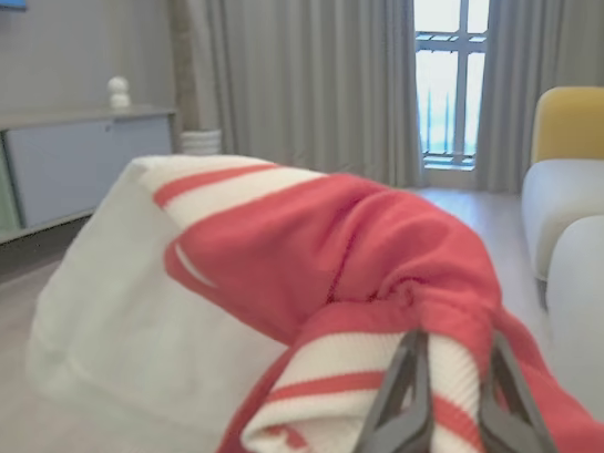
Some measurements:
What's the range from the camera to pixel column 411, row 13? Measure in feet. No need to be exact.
Around 11ft.

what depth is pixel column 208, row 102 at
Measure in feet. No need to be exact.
Around 12ft.

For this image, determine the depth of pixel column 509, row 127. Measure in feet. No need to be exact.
Around 11ft.

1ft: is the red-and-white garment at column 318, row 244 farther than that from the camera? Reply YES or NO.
NO.

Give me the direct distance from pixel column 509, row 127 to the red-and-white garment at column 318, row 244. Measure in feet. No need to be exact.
Around 11ft.

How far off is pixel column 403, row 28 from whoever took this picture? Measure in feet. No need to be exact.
Around 11ft.

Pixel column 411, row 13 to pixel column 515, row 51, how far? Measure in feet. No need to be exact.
Around 2ft.

